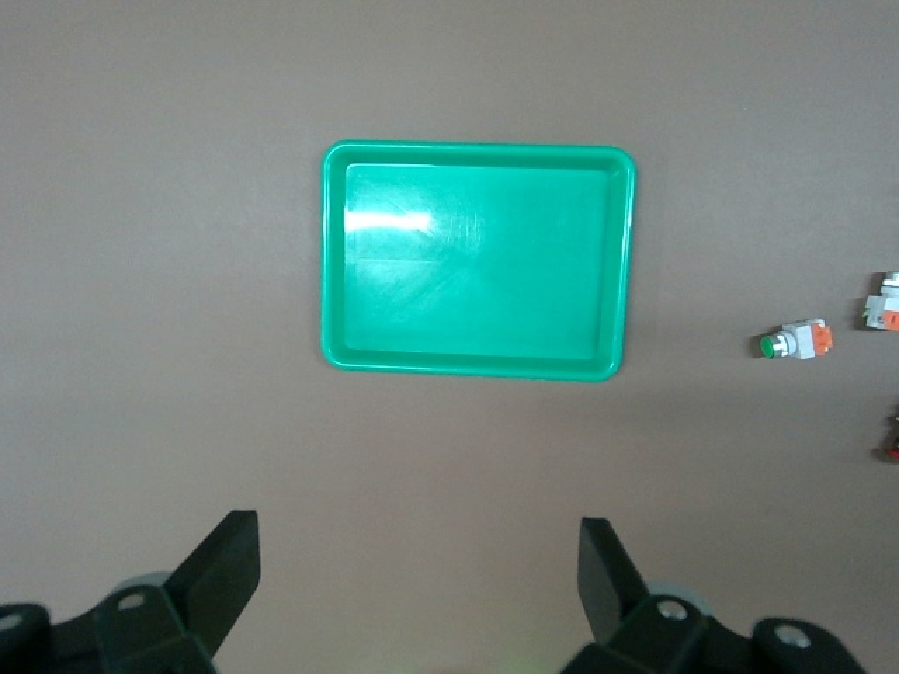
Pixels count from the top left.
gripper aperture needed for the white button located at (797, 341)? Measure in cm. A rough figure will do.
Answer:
4 cm
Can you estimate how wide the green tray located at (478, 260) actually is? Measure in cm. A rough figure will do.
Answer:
34 cm
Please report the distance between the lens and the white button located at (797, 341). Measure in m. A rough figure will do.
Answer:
0.59 m
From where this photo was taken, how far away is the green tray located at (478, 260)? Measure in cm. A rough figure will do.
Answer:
62 cm
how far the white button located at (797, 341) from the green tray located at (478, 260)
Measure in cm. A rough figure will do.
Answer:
36 cm
